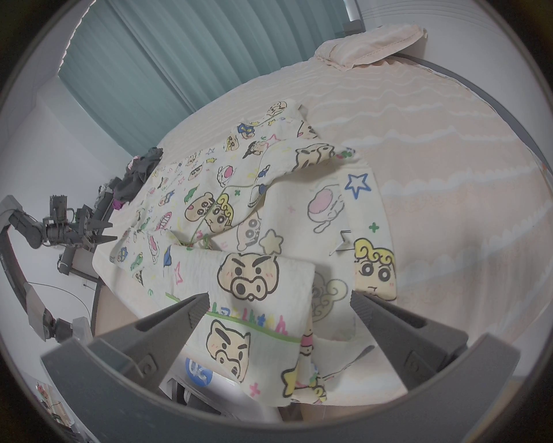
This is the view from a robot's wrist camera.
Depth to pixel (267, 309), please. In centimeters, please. 8.9 centimeters.
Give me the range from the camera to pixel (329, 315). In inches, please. 3.7 inches.
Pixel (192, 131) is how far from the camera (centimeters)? 59.7 centimeters.
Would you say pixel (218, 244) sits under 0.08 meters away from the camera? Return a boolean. False
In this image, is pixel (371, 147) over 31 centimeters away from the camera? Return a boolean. False
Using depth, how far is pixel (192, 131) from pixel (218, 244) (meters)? 0.717 meters.
